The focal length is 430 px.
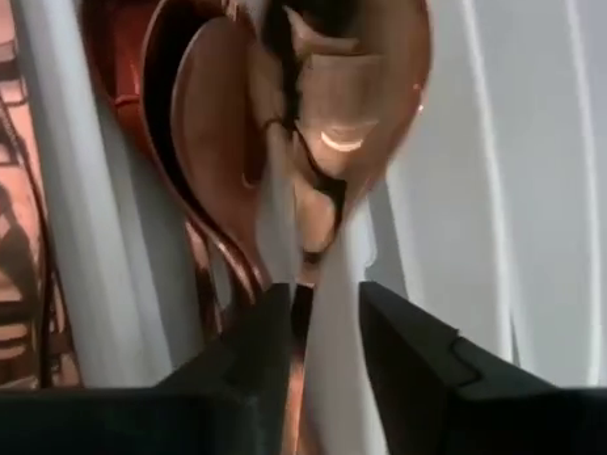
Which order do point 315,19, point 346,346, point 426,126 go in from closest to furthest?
point 315,19
point 346,346
point 426,126

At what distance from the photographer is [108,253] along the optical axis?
0.293ft

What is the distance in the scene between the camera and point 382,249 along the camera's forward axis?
16.9 cm

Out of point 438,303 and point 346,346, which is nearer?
point 346,346

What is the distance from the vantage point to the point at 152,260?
10.4 centimetres

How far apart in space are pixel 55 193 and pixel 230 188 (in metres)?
0.038

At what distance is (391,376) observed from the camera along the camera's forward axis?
8.1 centimetres

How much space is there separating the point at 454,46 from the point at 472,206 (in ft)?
0.189

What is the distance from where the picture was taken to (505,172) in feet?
0.653

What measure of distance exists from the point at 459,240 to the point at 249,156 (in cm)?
9.7

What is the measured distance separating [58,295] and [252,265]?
0.047 meters

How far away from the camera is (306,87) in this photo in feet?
0.286

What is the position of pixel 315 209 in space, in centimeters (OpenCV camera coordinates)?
(0.2, -0.4, 9.4)

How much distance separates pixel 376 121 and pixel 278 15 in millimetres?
29

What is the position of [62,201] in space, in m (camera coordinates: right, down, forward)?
(-0.050, -0.005, 0.086)

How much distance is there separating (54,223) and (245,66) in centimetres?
5.5

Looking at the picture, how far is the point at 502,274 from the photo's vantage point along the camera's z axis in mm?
157

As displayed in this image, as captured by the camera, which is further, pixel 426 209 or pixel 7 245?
pixel 426 209

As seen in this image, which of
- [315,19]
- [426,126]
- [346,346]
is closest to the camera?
[315,19]

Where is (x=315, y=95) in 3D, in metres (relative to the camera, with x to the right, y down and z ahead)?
(0.002, -0.027, 0.087)

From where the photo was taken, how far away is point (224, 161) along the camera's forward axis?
10.1 cm

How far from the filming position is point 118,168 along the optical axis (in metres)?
0.096
